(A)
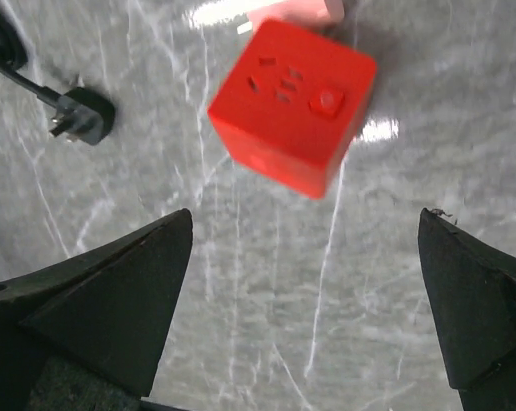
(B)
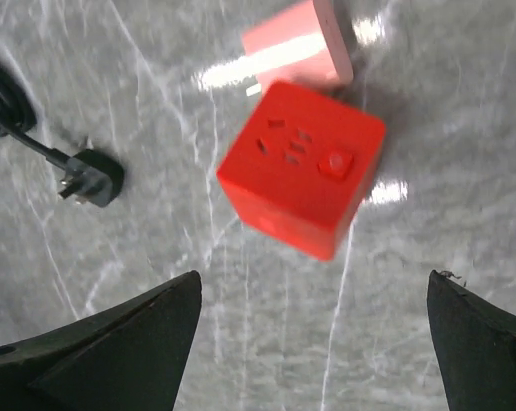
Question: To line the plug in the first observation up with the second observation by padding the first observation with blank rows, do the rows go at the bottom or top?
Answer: top

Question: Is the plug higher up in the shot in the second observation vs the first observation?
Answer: no

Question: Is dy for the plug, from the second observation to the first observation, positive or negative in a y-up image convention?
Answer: positive

